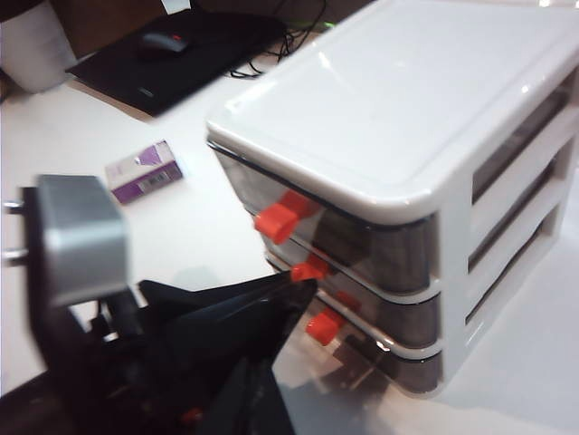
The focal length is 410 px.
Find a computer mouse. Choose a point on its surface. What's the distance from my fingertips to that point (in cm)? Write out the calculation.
Where the fingertips would meet: at (256, 376), depth ≈ 9.6 cm
Computer mouse: at (156, 45), depth ≈ 70.9 cm
Forward = object depth − fingertip depth = 70.9 − 9.6 = 61.3 cm
Right of the fingertips ≈ -22.9 cm
Down from the fingertips ≈ -32.9 cm
Total distance = √(forward² + right² + down²) = √(61.3² + (-22.9)² + (-32.9)²) = 73.2 cm
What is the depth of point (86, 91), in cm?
75.2
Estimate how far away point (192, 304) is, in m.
0.197
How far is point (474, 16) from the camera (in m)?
0.217
